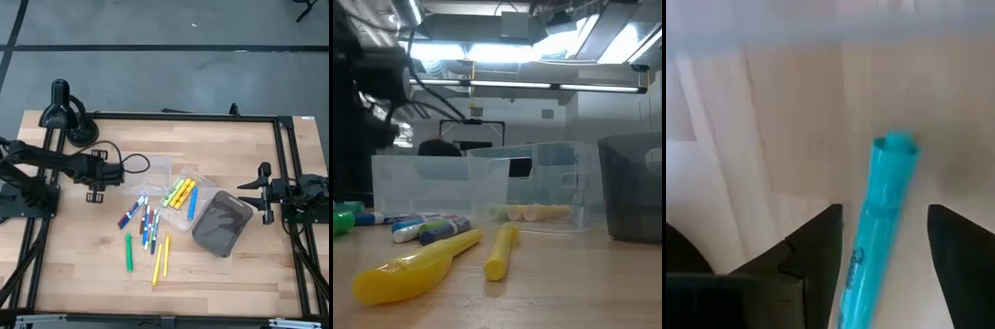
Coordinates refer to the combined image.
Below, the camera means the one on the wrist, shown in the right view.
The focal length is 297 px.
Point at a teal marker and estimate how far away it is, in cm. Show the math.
Position in the image: (880, 224)
Opposite edges: (857, 227), (897, 235)
Size in the image = √((897 - 857)² + (235 - 227)²) = 41 px
True size ≈ 1.7 cm
Depth = focal length × true size / size in the image = 297 × 1.7 / 41 = 12.3 cm
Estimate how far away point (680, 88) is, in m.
0.159
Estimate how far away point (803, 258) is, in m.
0.068
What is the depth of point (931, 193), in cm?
12.4
